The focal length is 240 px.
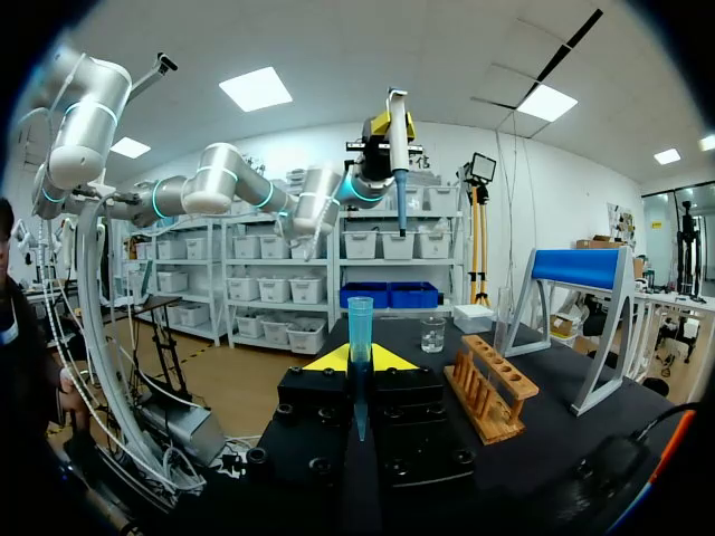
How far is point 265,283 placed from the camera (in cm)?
211.7

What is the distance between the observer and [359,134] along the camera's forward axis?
2544 mm

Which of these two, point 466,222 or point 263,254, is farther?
point 263,254

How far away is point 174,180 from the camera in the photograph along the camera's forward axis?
1.514ft

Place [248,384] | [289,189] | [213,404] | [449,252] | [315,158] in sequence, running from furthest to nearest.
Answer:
[315,158], [449,252], [289,189], [248,384], [213,404]

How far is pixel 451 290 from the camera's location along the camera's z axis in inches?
94.71

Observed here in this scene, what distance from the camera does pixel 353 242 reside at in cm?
198.4

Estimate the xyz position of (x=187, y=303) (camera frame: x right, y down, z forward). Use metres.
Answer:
(-2.354, 0.565, 2.486)

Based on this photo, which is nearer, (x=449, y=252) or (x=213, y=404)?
(x=213, y=404)

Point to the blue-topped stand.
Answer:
(574, 267)

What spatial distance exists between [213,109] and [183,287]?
89.69 inches

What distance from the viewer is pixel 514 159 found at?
7.950 feet

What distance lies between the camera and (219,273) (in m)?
2.580

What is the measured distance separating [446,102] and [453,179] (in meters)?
0.915

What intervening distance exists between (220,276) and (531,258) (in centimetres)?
305.6

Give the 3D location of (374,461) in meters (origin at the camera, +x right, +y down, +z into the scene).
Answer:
(0.016, 0.259, 0.221)

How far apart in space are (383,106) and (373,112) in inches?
6.22

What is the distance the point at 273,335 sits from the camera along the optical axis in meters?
2.119
